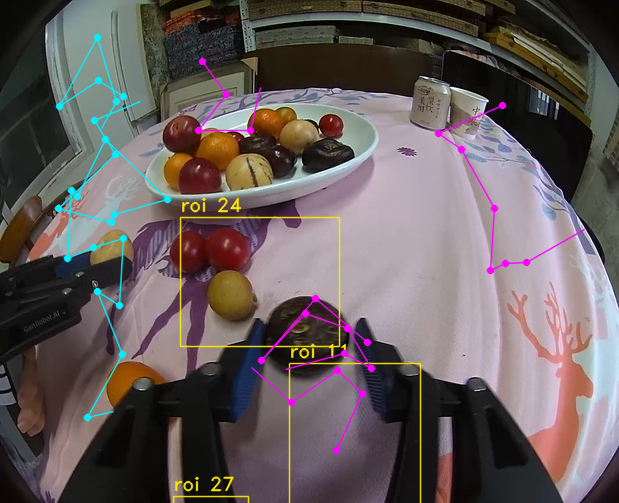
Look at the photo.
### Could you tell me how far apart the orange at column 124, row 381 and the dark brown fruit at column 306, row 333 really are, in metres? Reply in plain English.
Close to 0.098 m.

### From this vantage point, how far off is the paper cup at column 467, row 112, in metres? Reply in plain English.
That's 0.269 m.

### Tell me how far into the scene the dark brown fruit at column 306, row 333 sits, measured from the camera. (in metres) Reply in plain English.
Roughly 0.103 m from the viewpoint.

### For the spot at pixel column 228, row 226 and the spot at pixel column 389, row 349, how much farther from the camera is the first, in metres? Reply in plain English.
Estimated 0.092 m.

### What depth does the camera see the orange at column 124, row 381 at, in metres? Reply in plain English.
It's roughly 0.080 m from the lens.

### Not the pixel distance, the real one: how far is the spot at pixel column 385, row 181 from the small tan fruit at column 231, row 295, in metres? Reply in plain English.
Just about 0.175 m.

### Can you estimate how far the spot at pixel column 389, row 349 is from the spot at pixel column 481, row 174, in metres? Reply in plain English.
approx 0.264 m

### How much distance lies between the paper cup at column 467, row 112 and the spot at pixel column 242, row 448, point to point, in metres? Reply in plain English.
The distance is about 0.483 m.

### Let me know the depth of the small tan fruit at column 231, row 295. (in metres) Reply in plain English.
It's roughly 0.121 m from the lens.

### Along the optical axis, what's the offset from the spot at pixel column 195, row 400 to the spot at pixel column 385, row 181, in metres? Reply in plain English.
Approximately 0.154 m.

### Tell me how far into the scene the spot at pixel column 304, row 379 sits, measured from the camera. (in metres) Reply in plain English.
0.112 m, roughly.

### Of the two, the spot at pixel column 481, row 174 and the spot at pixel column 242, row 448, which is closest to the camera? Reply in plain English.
It looks like the spot at pixel column 242, row 448 is nearer.

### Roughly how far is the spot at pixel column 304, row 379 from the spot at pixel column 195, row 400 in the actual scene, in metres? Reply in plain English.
roughly 0.065 m

